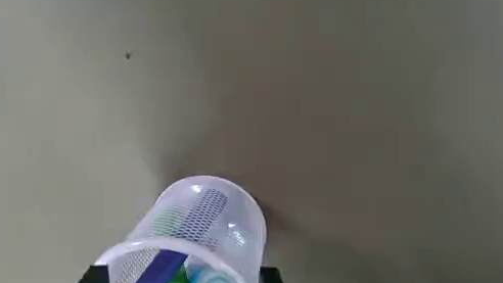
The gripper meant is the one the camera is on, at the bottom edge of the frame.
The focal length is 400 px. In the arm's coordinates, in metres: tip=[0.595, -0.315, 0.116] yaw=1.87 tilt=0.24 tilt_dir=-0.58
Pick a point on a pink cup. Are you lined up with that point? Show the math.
Pink cup: pixel (237, 222)
Spot straight below the gripper: (203, 240)
Gap right in the image ~ 0.012 m
Gap up in the image ~ -0.006 m, ignoring height (the point only appears above the landing spot because of the viewpoint)
Image right, in the arm's axes = (cos(yaw), sin(yaw)) = (cos(1.87), sin(1.87)) = (-0.295, 0.956)
Image up, in the arm's axes = (-sin(yaw), cos(yaw)) = (-0.956, -0.295)
Move = gap right * image right + gap up * image up = 0.012 * (-0.295, 0.956) + (-0.006) * (-0.956, -0.295) = (0.002, 0.013) m
Goal = tip + move = (0.595, -0.315) + (0.002, 0.013) = (0.597, -0.302) m
Distance to move = sqrt(0.002**2 + 0.013**2) = 0.013 m
Lined up (within 0.02 m)? 0.013 < 0.02, so yes
